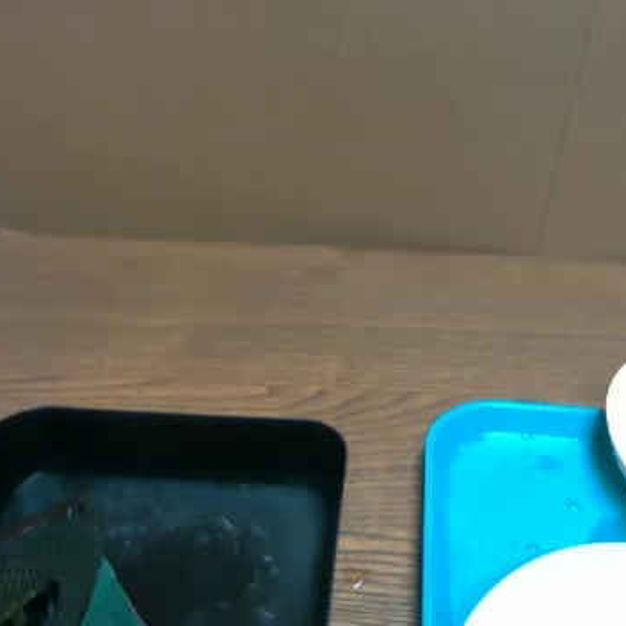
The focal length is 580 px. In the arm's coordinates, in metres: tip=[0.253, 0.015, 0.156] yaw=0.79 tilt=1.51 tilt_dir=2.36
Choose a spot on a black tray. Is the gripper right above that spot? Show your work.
Black tray: pixel (210, 489)
Where the gripper would land: below the image
Offset right in the image ≈ -0.085 m
Offset up in the image ≈ 0.162 m
Image right, in the arm's axes = (cos(yaw), sin(yaw)) = (cos(0.79), sin(0.79)) = (0.704, 0.710)
Image up, in the arm's axes = (-sin(yaw), cos(yaw)) = (-0.710, 0.704)
Move = offset right × image right + offset up × image up = -0.085 × (0.704, 0.710) + 0.162 × (-0.710, 0.704) = (-0.175, 0.054) m
New position = tip + move = (0.253, 0.015) + (-0.175, 0.054) = (0.078, 0.069) m
Distance to move = √((-0.175)² + 0.054²) = 0.183 m
Lined up (within 0.02 m)? 0.183 ≥ 0.02, so no
